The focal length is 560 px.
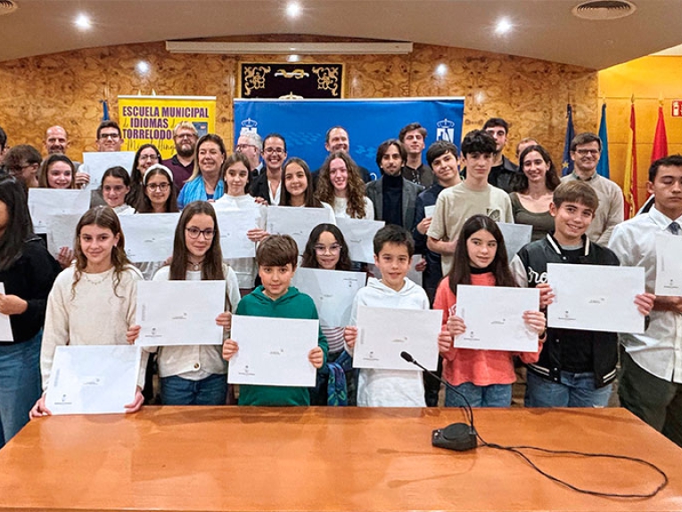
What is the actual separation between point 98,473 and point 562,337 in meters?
1.85

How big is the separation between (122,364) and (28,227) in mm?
915

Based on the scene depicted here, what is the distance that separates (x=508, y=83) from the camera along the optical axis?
7.65 meters

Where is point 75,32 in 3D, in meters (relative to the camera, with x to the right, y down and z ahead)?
(-3.12, -2.62, 6.60)

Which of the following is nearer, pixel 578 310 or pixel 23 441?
pixel 23 441

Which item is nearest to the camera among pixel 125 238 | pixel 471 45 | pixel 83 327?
pixel 83 327

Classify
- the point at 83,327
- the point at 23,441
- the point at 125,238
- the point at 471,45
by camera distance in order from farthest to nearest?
the point at 471,45
the point at 125,238
the point at 83,327
the point at 23,441

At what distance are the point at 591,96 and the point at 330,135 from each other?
17.0 feet

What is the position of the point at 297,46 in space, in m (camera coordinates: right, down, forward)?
(-0.57, -2.73, 7.37)

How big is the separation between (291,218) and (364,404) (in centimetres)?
110

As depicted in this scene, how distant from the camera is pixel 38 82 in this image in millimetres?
7595

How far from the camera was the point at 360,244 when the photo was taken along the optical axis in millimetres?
3021

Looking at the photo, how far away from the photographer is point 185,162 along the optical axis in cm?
427

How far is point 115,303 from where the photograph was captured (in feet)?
7.42

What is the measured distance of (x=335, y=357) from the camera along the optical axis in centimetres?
270

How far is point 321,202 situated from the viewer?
329 centimetres

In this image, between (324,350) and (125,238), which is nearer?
(324,350)

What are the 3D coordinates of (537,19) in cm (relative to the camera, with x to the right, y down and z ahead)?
(203, -245, 587)

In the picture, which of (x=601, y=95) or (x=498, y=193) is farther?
(x=601, y=95)

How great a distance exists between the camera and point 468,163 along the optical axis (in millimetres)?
3121

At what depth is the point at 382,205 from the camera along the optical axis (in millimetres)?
3696

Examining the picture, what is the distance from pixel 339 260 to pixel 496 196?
0.97 metres

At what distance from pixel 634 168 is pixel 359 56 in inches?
158
